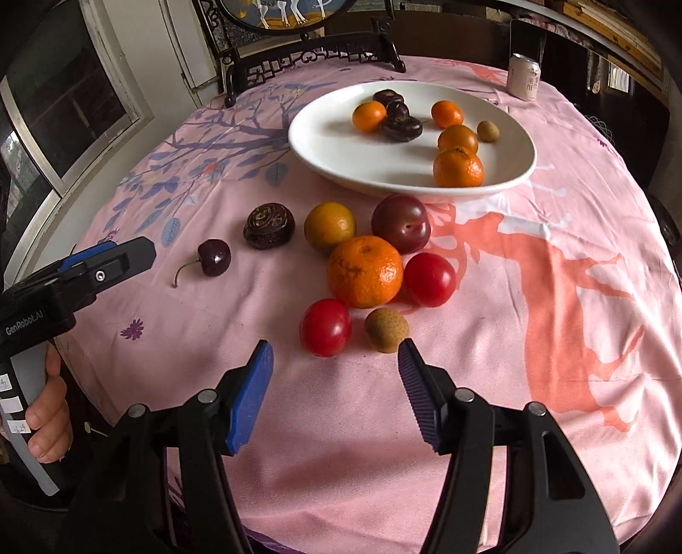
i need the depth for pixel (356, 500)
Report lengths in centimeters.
9.5 centimetres
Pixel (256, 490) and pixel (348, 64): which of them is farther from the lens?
Pixel (348, 64)
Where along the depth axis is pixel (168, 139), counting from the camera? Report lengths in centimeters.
39.7 centimetres
